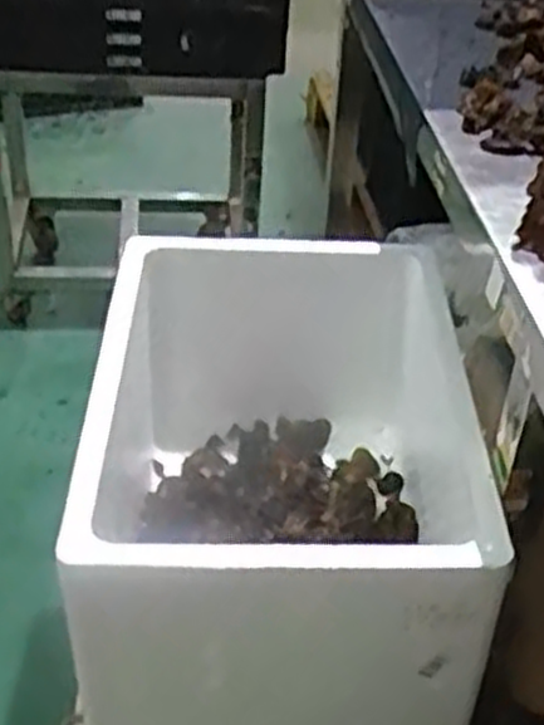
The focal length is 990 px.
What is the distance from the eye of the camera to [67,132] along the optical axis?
2.711 meters

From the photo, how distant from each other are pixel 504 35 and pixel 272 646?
2.895ft

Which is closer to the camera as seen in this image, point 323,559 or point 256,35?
point 323,559

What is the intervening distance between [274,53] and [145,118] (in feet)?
3.604

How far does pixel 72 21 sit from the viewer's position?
168.6 cm

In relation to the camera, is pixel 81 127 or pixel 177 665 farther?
pixel 81 127

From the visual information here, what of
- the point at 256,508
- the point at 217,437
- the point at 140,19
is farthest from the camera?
the point at 140,19

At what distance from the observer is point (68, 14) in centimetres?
167.5

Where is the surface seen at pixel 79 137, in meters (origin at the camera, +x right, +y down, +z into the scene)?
(-0.517, -0.603, 2.740)

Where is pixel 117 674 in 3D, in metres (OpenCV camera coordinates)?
(-0.145, 0.294, 0.920)

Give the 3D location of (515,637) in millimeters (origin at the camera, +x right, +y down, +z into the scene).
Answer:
(275, 310, 1083)

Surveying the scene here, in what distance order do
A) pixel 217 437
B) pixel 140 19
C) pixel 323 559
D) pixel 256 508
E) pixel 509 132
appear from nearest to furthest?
pixel 323 559 → pixel 509 132 → pixel 256 508 → pixel 217 437 → pixel 140 19

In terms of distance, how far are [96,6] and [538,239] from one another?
1.061 meters

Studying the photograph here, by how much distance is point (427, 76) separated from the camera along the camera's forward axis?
1234mm

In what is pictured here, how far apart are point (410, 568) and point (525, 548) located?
0.318 meters

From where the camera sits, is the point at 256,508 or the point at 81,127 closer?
the point at 256,508

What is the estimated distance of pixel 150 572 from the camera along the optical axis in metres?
0.846

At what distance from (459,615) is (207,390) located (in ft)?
2.037

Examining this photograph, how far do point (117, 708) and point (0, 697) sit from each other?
1.795ft

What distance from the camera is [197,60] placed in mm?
1780

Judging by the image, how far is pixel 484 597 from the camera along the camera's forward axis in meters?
0.860

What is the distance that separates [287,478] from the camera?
4.266ft

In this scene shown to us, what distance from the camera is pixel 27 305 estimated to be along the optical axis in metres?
2.052
